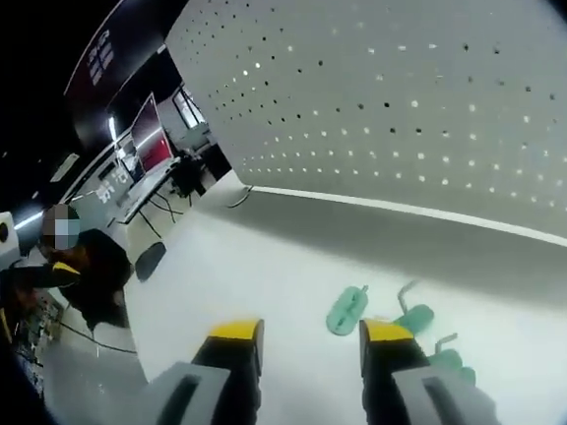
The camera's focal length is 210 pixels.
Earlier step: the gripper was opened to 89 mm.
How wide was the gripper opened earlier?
89 mm.

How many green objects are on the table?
There are three green objects on the table.

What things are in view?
A white table, a perforated board, small green hook-like pieces, gripper fingers with yellow tips, a seated person and a desk with a monitor are in view.

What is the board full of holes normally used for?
It is used for hanging tools and other items on hooks or pegs.

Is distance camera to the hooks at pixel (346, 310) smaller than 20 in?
yep

